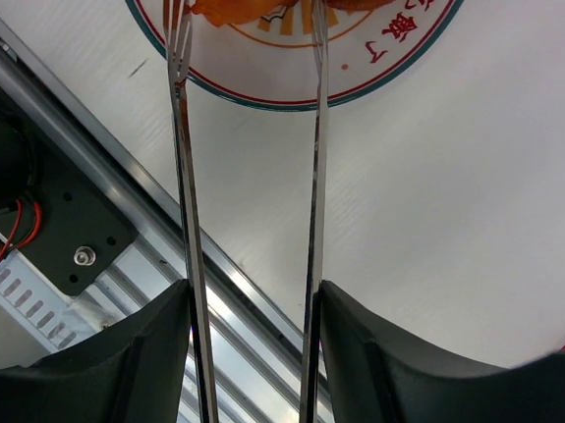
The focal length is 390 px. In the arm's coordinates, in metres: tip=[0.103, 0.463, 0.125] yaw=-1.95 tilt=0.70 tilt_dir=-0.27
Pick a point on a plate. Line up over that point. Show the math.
Plate: at (255, 64)
Spot straight below the gripper: (270, 239)
Offset right in the picture: about -0.007 m
Offset up in the picture: about 0.108 m
Picture right, in the arm's axes = (cos(yaw), sin(yaw)) = (cos(-1.95), sin(-1.95)) = (-0.370, -0.929)
Picture up, in the arm's axes = (-sin(yaw), cos(yaw)) = (0.929, -0.370)
Move = offset right * picture right + offset up * picture up = -0.007 * (-0.370, -0.929) + 0.108 * (0.929, -0.370) = (0.103, -0.033) m
Target = tip + move = (0.103, 0.463) + (0.103, -0.033) = (0.206, 0.430) m
Length of the move = sqrt(0.103^2 + (-0.033)^2) = 0.108 m
Lined up before moving (within 0.02 m)? 0.108 >= 0.02, so no
